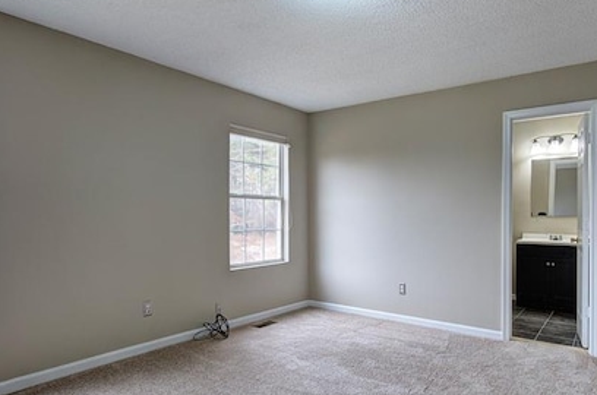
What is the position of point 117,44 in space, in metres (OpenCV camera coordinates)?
(-1.38, -1.17, 3.47)

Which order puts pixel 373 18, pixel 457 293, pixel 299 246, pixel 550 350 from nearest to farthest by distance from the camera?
pixel 373 18, pixel 550 350, pixel 457 293, pixel 299 246

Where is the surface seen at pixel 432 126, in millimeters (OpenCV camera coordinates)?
(1396, -730, 4488)

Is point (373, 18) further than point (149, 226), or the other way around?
point (149, 226)

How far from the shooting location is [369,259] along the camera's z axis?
490 centimetres

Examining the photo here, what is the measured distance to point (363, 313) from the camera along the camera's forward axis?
4.90 m

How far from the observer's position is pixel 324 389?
9.44 feet

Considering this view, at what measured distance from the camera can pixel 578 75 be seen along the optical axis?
11.9 feet

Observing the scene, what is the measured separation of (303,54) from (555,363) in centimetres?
316

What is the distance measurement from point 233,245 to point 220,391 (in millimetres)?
1873

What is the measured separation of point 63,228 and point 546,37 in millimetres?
3739

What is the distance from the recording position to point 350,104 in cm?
510

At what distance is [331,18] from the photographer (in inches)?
114

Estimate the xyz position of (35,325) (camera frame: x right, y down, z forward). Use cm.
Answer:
(-180, 89, 305)

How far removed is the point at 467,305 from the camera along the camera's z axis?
13.7 feet

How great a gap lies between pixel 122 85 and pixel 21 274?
1608mm

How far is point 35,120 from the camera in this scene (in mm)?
3105

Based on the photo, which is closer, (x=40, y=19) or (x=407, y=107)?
(x=40, y=19)

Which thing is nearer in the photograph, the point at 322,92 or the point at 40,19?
the point at 40,19

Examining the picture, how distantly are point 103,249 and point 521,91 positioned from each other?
3849mm

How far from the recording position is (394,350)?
12.0 ft

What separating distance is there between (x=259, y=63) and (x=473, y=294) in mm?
2938

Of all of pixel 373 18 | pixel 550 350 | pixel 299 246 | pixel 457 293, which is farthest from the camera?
pixel 299 246
